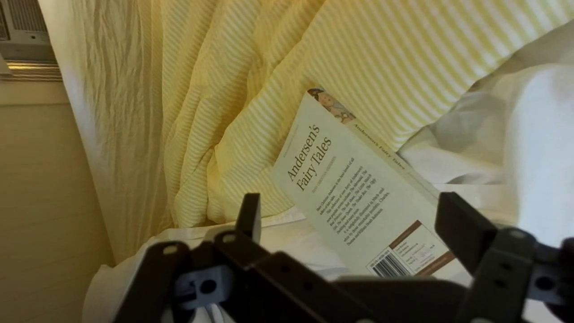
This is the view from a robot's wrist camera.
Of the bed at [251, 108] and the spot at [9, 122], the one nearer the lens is the bed at [251, 108].
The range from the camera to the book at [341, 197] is 0.32 m.
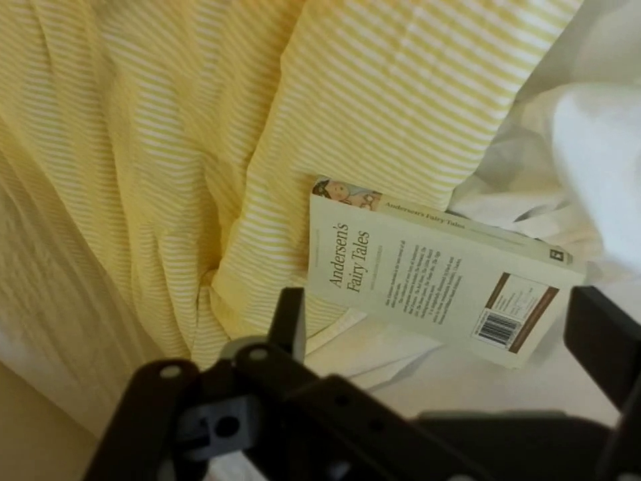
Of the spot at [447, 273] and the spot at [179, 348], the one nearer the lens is the spot at [447, 273].
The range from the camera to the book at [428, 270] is 0.37 m.
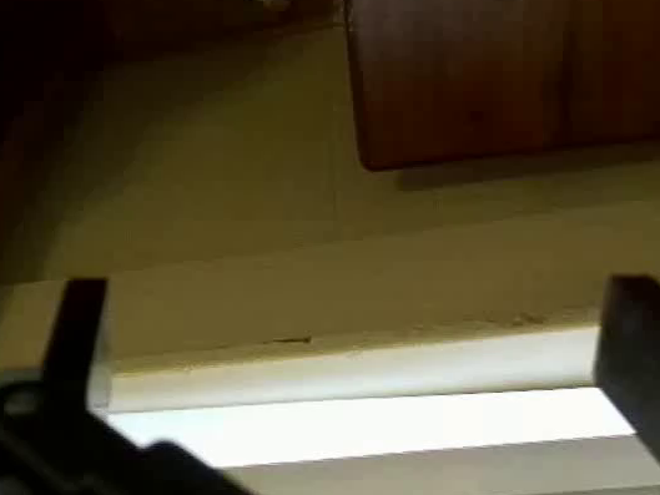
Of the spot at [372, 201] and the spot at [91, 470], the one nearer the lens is the spot at [91, 470].
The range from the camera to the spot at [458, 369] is 0.59 m.
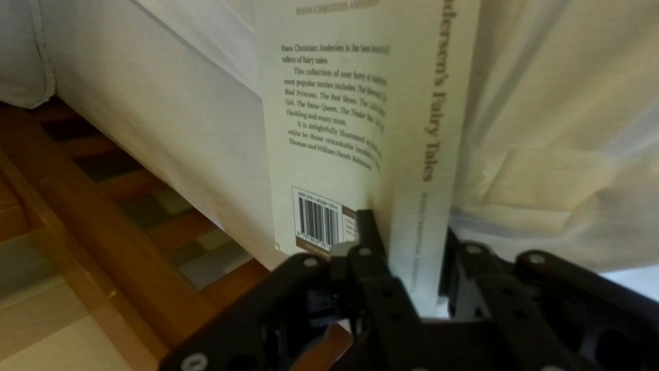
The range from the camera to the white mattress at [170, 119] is 0.38 m.
